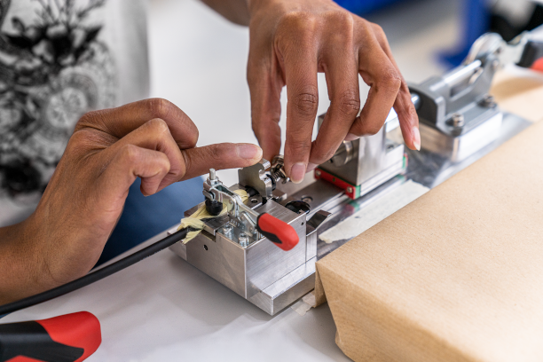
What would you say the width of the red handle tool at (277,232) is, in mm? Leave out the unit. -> 15
